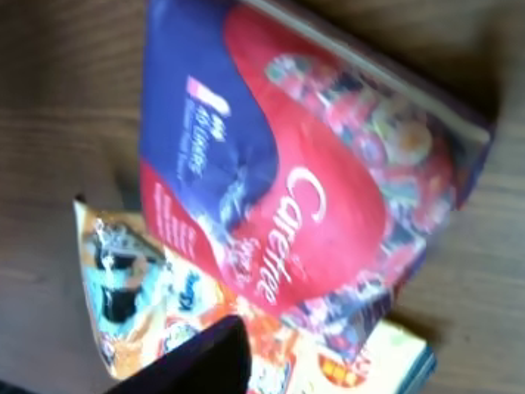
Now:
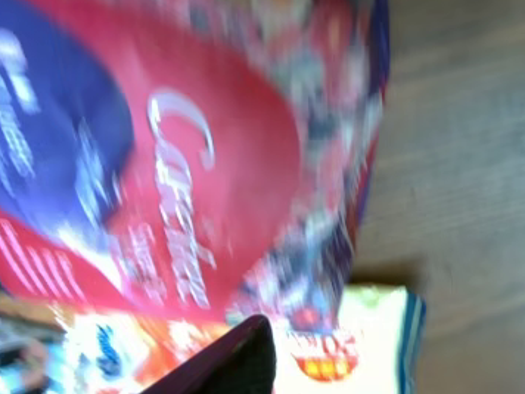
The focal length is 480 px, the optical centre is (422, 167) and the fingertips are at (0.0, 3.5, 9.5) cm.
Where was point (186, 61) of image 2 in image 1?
[329, 157]
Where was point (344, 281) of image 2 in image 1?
[377, 325]
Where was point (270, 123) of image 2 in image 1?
[368, 217]
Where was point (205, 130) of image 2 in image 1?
[322, 202]
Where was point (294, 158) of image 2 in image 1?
[375, 244]
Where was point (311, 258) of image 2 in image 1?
[357, 310]
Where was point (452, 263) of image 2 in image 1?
[472, 336]
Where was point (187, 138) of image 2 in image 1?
[307, 201]
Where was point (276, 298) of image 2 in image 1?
[321, 323]
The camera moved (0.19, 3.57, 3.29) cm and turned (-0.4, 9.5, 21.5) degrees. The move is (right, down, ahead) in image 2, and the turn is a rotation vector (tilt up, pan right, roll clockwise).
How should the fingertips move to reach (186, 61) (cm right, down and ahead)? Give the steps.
In image 1: (329, 157)
Lens distortion: small
Without the rotation = (329, 157) rotated by (0.4, -9.5, -21.5) degrees = (247, 205)
Shift in y = 205 - 61 = 144 px
Pixels from centre = 205 - 167 = 38 px
Depth = (focal length * move down - pixels from centre * move ahead) / shift = (480 * 3.57 - 38 * 3.29) / 144 = (1713.6 - 125.02) / 144 = 1588.58 / 144 = 11.0 cm
Right of the camera = (x - centre x) * depth / focal length = (186 - 422) * 11.0 / 480 = -5.4 cm
Down from the camera = (y - centre y) * depth / focal length = (61 - 167) * 11.0 / 480 = -2.4 cm
Offset = (right, down, depth) - fingertips = (-5.4, -2.4, 11.0) - (0.0, 3.5, 9.5) = (-5.4, -5.9, 1.5) cm
Between the fingers? no
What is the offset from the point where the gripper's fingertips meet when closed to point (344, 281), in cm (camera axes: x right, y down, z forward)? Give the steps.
In image 1: (377, 325)
Lens distortion: small
Without the rotation = (377, 325) rotated by (0.4, -9.5, -21.5) degrees = (359, 345)
Shift in y = 345 - 281 = 64 px
Pixels from centre = 345 - 167 = 178 px
Depth = (focal length * move down - pixels from centre * move ahead) / shift = (480 * 3.57 - 178 * 3.29) / 64 = (1713.6 - 585.62) / 64 = 1127.98 / 64 = 17.6 cm
Right of the camera = (x - centre x) * depth / focal length = (344 - 422) * 17.6 / 480 = -2.9 cm
Down from the camera = (y - centre y) * depth / focal length = (281 - 167) * 17.6 / 480 = 4.2 cm
Offset = (right, down, depth) - fingertips = (-2.9, 4.2, 17.6) - (0.0, 3.5, 9.5) = (-2.9, 0.7, 8.1) cm
Between the fingers? no
